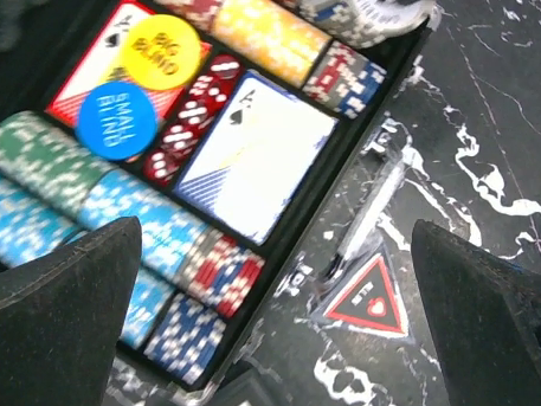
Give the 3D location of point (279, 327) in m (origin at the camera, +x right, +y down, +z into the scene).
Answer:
(0.007, 0.083, 0.316)

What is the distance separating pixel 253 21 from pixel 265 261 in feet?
0.483

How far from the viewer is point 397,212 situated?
322 millimetres

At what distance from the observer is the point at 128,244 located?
0.140m

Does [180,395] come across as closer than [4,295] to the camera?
No

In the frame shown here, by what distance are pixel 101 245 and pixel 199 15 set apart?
0.213 m

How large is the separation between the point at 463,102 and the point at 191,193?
0.203 meters

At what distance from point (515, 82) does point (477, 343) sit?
28.9 cm

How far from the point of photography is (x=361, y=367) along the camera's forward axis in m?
0.315

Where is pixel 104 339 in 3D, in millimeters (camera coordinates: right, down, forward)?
(-43, 35, 124)

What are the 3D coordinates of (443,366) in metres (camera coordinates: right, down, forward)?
(0.045, 0.043, 0.123)

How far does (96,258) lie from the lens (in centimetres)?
11.7

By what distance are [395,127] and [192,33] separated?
0.153m

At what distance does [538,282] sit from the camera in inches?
3.66

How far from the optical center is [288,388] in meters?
0.314

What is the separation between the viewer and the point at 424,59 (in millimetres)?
328

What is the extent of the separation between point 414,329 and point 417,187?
0.097 metres

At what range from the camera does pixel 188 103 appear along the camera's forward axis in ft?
0.972

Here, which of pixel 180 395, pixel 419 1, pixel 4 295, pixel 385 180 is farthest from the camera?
pixel 385 180

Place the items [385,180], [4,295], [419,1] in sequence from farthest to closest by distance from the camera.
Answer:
[385,180] > [419,1] > [4,295]

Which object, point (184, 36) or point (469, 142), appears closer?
point (184, 36)

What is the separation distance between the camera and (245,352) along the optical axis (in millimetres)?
315
